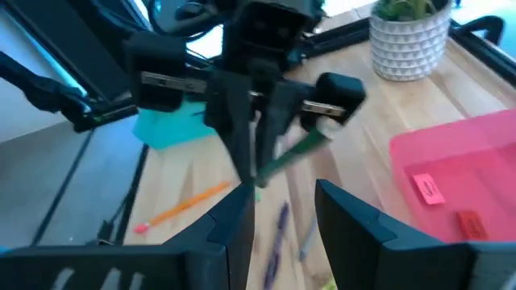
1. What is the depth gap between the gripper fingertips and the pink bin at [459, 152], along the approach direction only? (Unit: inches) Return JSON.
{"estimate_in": 10.7}
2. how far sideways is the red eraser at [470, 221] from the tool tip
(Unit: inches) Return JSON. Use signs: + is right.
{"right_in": 9.9}
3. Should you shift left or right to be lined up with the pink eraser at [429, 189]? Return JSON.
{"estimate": "right"}
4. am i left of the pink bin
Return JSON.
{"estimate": true}
